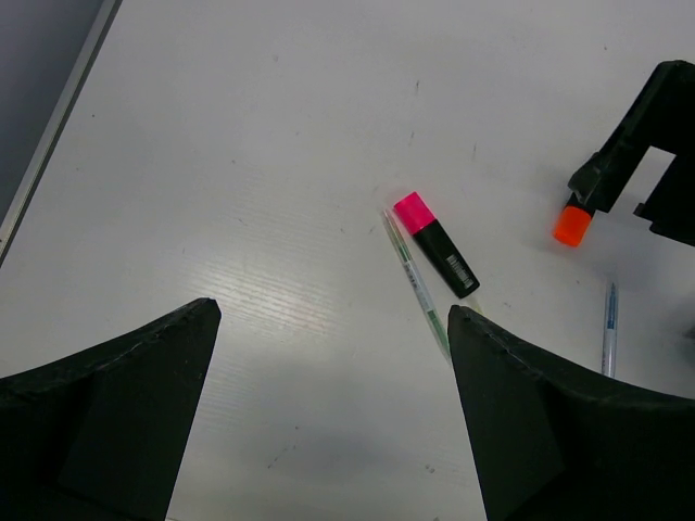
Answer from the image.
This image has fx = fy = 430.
additional distance pixel (x=691, y=376) beyond pixel (x=251, y=468): 2.4 inches.
camera depth of the pink highlighter seen at (x=437, y=244): 14.9 inches.
nearest pick (pixel (x=345, y=393), pixel (x=325, y=42)): Pixel (x=345, y=393).
distance from the pink highlighter seen at (x=437, y=244) to pixel (x=480, y=123): 5.6 inches.
